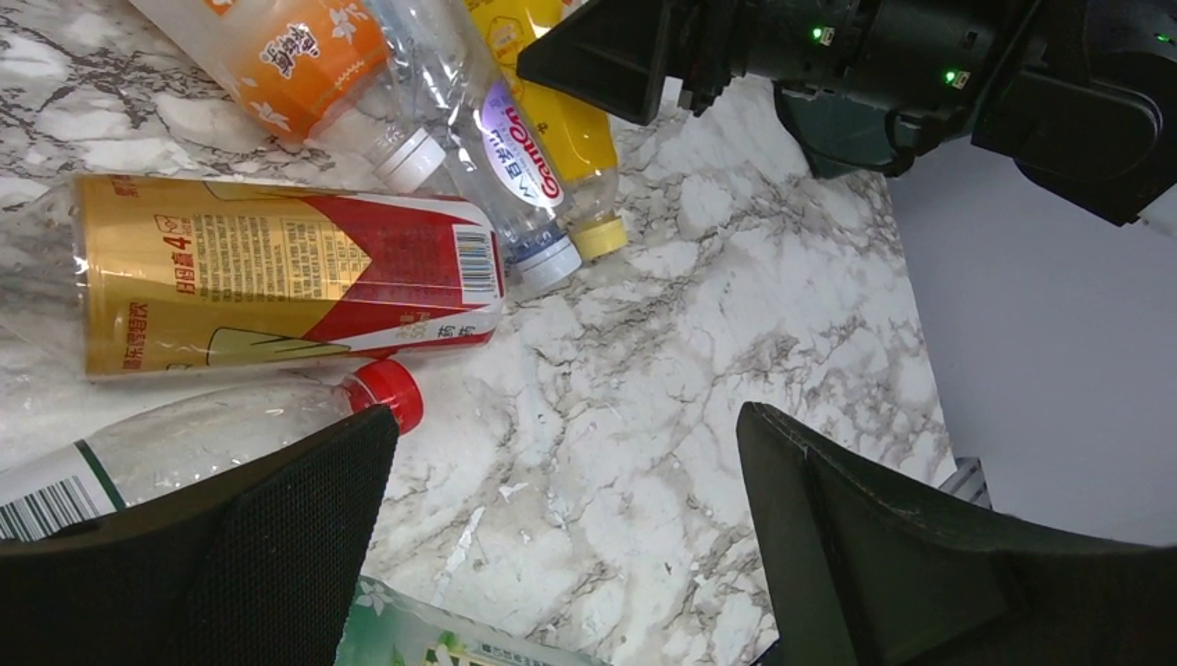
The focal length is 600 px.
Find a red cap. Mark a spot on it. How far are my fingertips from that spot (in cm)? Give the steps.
Where the fingertips would meet: at (564, 415), depth: about 14.9 cm
Red cap: at (382, 385), depth: about 23.4 cm
Ahead = object depth - fingertip depth = 23.4 - 14.9 = 8.5 cm
Right of the fingertips: about -7.5 cm
Down from the fingertips: about -0.1 cm
Total distance = sqrt(ahead^2 + right^2 + down^2) = sqrt(8.5^2 + (-7.5)^2 + (-0.1)^2) = 11.3 cm
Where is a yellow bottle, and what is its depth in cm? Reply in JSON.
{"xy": [569, 124], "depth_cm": 32.9}
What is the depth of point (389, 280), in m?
0.22
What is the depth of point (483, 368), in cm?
31.8
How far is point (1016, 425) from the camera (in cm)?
72.1
